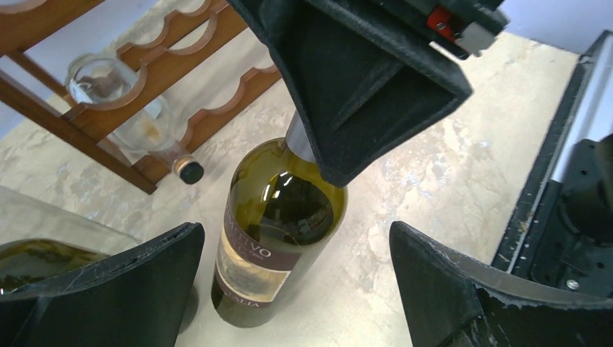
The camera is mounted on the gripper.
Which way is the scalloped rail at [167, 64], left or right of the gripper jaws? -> left
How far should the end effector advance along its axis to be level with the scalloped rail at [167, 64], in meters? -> 0.233
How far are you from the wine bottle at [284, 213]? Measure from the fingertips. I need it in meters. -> 0.016
